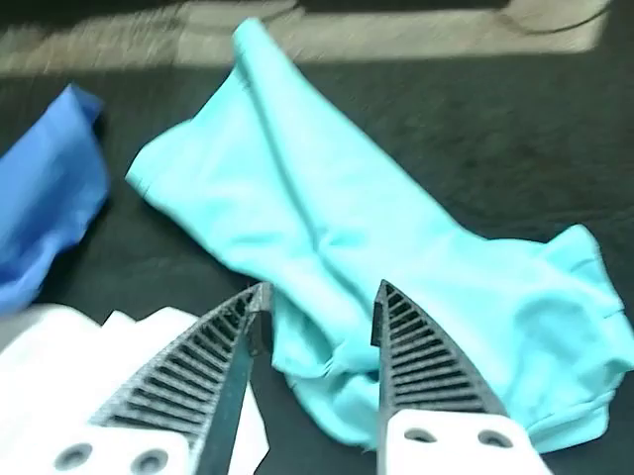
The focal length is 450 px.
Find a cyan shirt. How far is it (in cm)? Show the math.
Pixel: (376, 247)
Edges: (154, 139), (606, 426)
Span in the image = √((606 − 154)² + (426 − 139)²) = 535 px
Real span ≈ 34.2 cm
Distance = focal length × real span ÷ span in the image = 450 × 34.2 ÷ 535 = 28.8 cm
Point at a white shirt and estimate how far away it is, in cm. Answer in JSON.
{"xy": [79, 341], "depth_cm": 27.8}
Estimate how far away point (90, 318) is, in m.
0.292
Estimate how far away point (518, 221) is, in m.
0.311
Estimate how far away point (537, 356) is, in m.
0.268
